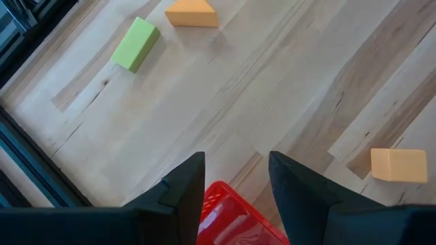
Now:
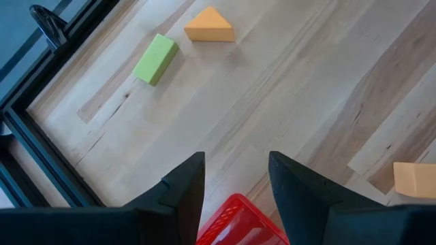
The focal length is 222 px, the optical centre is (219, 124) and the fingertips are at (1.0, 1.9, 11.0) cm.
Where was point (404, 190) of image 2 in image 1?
[380, 174]
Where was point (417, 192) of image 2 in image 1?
[392, 176]
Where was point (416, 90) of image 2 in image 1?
[395, 78]
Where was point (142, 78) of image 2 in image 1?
[122, 64]
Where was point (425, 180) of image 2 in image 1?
[400, 165]
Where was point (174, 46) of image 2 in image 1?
[154, 31]
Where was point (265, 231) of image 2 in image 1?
[249, 218]
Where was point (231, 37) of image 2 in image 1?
[215, 22]
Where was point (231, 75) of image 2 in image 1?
[214, 62]
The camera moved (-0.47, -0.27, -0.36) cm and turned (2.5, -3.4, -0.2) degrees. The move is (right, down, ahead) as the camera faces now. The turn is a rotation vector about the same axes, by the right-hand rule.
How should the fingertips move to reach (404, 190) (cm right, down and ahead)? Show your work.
Same point in image 1: (380, 174)
Lens distortion: small
Corrected for the turn = (380, 174) rotated by (-2.5, 3.4, 0.2) degrees = (403, 188)
Shift in y = 188 - 190 = -2 px, too small to triangulate
Depth: about 20.2 cm
Right of the camera: about 17.1 cm
Down from the camera: about 6.1 cm
From the fingertips = (right, down, depth) - fingertips = (17.1, 6.1, 20.2) - (1.0, 1.9, 11.0) = (16.1, 4.2, 9.2) cm
Between the fingers? no
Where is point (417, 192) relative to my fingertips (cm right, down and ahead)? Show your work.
Same point in image 1: (392, 176)
Lens distortion: small
Corrected for the turn = (392, 176) rotated by (-2.5, 3.4, 0.2) degrees = (416, 190)
Shift in y = 190 - 192 = -2 px, too small to triangulate
Depth: about 18.7 cm
Right of the camera: about 17.0 cm
Down from the camera: about 5.8 cm
From the fingertips = (right, down, depth) - fingertips = (17.0, 5.8, 18.7) - (1.0, 1.9, 11.0) = (16.0, 3.9, 7.7) cm
Between the fingers? no
